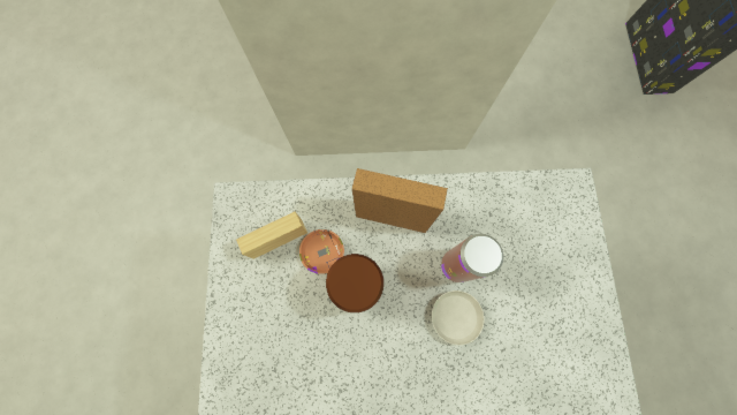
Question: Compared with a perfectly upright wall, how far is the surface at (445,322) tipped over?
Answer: 90 deg

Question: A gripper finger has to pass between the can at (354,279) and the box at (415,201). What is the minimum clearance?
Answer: 7 cm

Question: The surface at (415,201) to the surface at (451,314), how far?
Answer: 21 cm

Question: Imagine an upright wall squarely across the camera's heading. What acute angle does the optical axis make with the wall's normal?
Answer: 75 deg

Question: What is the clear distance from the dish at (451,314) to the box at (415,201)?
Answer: 10 cm

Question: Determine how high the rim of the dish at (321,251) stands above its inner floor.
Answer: 1 cm

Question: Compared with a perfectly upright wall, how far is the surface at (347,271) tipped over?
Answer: 90 deg

